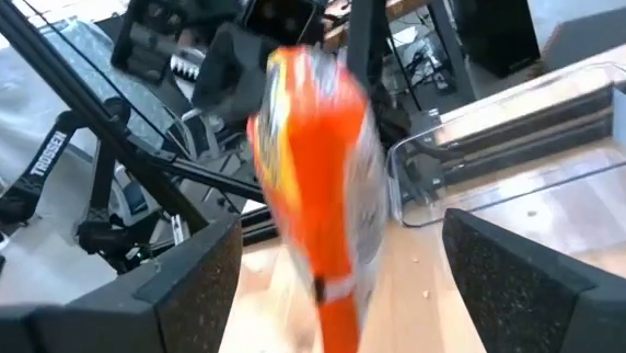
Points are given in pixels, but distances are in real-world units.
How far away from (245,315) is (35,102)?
2776mm

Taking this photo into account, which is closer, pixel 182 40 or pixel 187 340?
pixel 187 340

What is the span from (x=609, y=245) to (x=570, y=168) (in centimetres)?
11.4

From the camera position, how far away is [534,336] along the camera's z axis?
7.0 centimetres

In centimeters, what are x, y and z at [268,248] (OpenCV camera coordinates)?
(-7.5, 12.1, 60.0)

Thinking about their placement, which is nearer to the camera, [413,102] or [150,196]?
[150,196]

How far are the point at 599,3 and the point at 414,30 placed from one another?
1228mm

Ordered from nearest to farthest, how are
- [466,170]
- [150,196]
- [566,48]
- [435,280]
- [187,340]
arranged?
[187,340] → [435,280] → [466,170] → [150,196] → [566,48]

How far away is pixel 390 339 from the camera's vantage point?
0.359 metres

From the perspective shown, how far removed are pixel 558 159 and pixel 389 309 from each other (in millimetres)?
270

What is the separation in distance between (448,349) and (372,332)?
0.079 metres

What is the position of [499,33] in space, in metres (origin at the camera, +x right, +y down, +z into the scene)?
(1.077, -0.825, 2.041)

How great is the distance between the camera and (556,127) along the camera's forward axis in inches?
18.12

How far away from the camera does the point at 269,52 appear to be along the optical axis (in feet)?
0.798

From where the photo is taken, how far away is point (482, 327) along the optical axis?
88 mm

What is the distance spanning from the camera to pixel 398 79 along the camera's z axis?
8.083 ft

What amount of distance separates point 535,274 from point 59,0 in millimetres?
4947

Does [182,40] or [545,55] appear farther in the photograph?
[545,55]

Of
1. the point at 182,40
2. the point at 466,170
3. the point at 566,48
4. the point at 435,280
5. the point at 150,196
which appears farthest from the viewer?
the point at 566,48

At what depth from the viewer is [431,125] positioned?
0.596 metres

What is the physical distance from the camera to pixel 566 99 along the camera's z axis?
49.1 cm

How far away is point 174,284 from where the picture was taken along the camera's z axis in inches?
2.50

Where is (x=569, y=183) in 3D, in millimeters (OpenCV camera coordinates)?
(282, 8, 392)
